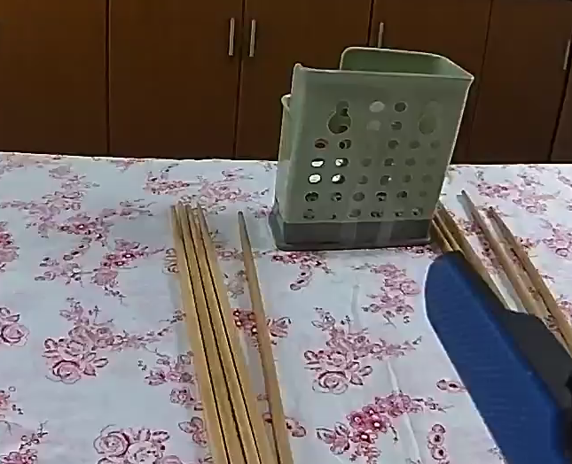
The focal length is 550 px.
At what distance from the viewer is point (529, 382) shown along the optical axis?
0.082 metres

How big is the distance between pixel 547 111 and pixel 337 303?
1747 mm

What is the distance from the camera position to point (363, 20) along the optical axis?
1.498m

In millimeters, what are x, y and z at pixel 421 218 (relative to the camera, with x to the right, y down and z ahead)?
(110, -8, 436)

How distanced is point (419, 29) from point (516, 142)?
594 mm

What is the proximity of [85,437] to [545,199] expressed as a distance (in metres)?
0.489

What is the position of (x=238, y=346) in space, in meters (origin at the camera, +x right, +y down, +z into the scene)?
(-0.026, 0.069, 0.322)

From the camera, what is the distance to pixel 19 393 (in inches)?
10.28

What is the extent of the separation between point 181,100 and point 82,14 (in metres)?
0.379

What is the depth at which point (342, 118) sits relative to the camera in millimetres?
368

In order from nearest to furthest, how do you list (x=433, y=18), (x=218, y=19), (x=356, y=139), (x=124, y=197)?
(x=356, y=139)
(x=124, y=197)
(x=218, y=19)
(x=433, y=18)

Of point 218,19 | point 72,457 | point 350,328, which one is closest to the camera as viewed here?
point 72,457

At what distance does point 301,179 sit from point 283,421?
0.181 m

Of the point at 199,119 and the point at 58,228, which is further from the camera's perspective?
the point at 199,119

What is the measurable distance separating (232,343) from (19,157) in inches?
12.04

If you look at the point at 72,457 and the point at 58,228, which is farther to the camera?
the point at 58,228

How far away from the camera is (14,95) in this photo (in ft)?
4.626

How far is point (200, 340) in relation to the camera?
0.322m

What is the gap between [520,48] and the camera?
1642 mm

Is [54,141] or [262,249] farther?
[54,141]

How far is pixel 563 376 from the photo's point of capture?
80 mm

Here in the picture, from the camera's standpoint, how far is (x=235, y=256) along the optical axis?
40.8 centimetres

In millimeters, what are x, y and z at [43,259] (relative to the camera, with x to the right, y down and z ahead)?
(-170, 25, 366)
